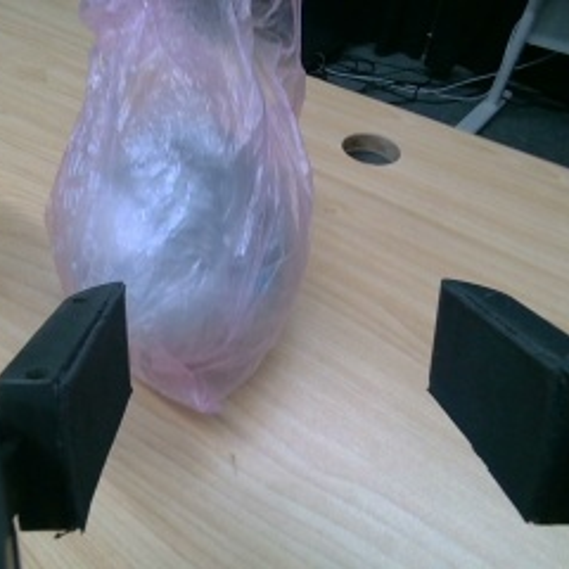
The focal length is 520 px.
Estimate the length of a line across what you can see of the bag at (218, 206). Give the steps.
Actual size ≈ 11.9 cm
Edge pixels: (48, 206), (311, 206)
Size in pixels = 311 - 48 = 263 px
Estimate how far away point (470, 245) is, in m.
0.36
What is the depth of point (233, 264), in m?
0.21
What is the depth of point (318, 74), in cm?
197.2
